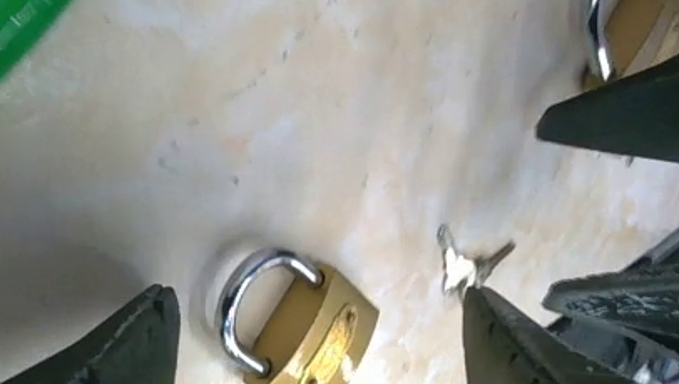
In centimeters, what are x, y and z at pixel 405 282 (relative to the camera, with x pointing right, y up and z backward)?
(2.1, -2.9, -23.4)

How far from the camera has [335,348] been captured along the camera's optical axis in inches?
7.55

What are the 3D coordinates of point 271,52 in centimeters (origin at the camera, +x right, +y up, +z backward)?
(-1.5, 3.1, -15.9)

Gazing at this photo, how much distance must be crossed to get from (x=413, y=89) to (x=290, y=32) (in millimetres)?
53

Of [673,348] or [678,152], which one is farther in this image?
[678,152]

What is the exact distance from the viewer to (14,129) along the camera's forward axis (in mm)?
120

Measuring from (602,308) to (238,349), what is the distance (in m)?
0.107

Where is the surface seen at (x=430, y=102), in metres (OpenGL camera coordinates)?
(0.026, 0.026, -0.213)

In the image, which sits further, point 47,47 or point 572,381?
point 47,47

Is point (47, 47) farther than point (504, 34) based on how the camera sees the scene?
No

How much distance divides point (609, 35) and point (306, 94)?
0.167 meters

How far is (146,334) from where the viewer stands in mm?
118

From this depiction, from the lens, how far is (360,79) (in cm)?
18.5

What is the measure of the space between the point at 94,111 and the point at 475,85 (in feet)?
0.437

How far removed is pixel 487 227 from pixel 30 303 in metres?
0.174

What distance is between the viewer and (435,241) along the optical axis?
23.9 centimetres

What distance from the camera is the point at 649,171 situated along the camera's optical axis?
394 millimetres

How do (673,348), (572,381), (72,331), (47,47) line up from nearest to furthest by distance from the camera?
(572,381) < (47,47) < (72,331) < (673,348)

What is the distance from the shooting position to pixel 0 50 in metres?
0.105

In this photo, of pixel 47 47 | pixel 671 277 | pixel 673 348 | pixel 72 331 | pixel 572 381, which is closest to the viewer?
pixel 572 381

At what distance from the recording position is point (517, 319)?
0.399ft

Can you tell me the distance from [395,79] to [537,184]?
0.381 feet

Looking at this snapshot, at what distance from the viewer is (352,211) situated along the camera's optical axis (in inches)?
7.84
